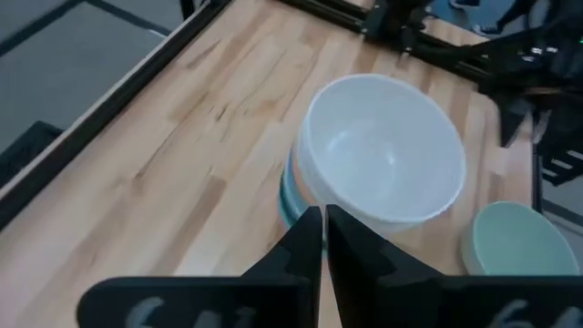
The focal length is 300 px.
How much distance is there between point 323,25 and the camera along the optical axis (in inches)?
26.98

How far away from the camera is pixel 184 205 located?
43.6cm

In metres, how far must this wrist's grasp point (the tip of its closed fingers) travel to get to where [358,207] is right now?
0.13

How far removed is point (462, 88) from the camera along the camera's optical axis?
65.4 centimetres

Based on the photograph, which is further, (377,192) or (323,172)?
(377,192)

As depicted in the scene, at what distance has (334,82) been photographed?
276 millimetres

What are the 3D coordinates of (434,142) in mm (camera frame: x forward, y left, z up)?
(289, -138, 24)

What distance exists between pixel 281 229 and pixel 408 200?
221 millimetres

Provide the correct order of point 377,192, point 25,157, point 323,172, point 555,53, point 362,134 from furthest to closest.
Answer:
point 25,157 > point 555,53 > point 362,134 > point 377,192 > point 323,172

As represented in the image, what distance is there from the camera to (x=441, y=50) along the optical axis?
2.150 ft

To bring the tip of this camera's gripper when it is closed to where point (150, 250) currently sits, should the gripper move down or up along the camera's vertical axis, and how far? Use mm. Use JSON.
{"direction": "down", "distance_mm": 94}

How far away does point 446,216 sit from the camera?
1.620ft

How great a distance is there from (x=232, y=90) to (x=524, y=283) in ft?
1.84

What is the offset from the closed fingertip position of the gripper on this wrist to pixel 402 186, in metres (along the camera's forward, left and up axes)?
(0.177, -0.095, 0.000)

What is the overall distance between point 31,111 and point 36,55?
0.39 metres

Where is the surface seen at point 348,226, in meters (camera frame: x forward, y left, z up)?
(0.085, -0.016, -0.017)

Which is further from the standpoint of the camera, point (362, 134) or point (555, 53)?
point (555, 53)

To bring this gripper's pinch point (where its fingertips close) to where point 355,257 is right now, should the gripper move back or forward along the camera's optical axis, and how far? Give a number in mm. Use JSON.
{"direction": "back", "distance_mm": 41}

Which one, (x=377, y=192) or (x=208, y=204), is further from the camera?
(x=208, y=204)

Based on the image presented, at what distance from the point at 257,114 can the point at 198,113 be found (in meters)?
0.10

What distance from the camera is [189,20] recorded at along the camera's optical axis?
0.61m

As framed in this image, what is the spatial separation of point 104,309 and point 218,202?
1.386ft

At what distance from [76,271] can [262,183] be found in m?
0.27

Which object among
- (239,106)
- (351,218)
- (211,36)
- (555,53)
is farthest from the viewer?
(211,36)

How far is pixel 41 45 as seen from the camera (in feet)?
5.33

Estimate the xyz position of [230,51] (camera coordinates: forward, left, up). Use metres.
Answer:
(0.600, 0.131, 0.236)

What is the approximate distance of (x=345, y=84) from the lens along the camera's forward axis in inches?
11.11
